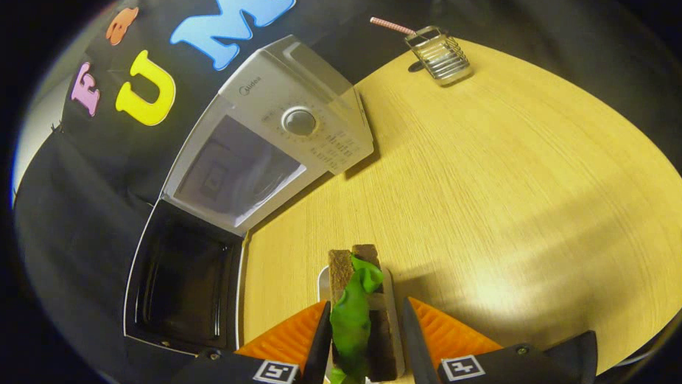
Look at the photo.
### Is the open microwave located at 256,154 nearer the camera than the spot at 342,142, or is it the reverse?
Looks like the spot at 342,142.

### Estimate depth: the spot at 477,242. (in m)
0.186 meters.

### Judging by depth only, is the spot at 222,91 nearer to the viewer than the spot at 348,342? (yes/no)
no

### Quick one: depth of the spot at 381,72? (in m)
The depth is 0.600 meters.

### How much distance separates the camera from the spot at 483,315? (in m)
The spot at 483,315 sits about 0.143 meters away.

